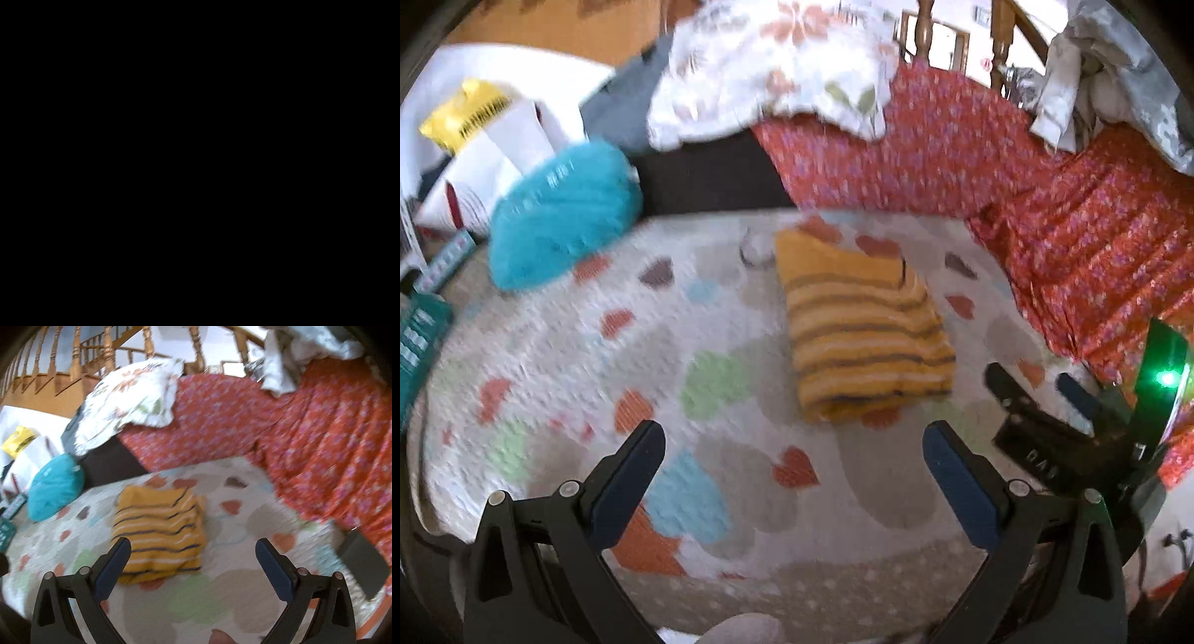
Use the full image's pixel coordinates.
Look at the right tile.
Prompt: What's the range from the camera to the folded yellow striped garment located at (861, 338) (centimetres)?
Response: around 32.4 cm

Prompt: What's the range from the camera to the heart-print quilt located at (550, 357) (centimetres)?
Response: around 35.6 cm

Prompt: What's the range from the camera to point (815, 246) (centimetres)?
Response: around 45.1 cm

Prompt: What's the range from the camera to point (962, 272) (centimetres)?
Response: around 52.3 cm

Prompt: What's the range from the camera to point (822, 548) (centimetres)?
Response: around 22.8 cm

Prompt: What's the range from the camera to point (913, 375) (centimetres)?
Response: around 30.9 cm

